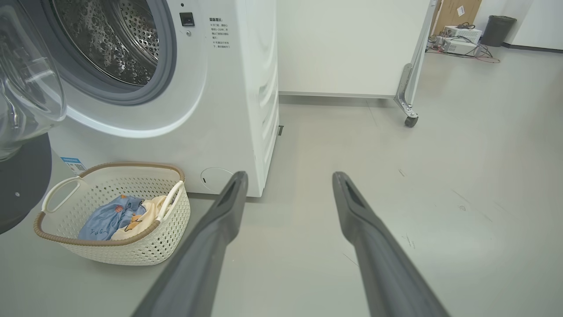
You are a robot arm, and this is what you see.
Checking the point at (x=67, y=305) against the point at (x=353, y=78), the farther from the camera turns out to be the point at (x=353, y=78).
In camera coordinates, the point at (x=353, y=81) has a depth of 1.01 meters.
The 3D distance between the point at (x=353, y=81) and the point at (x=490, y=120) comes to 0.70 meters.
